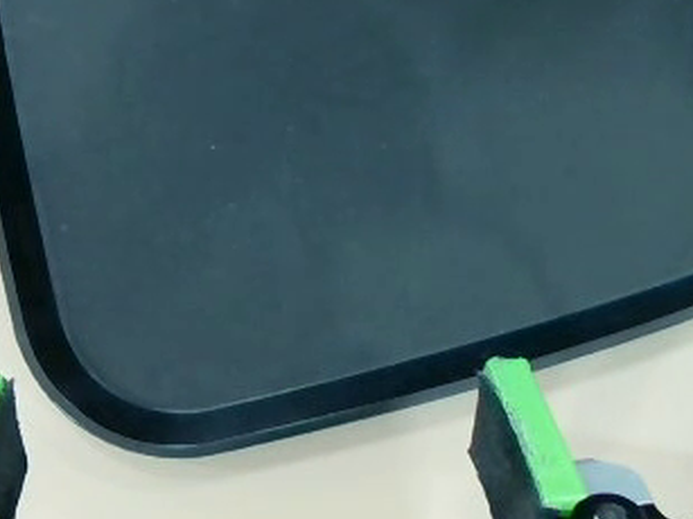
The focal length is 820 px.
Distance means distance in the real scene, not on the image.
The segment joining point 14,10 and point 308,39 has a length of 114 mm.
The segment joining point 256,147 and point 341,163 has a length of 31 mm.
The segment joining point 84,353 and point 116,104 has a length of 92 mm.
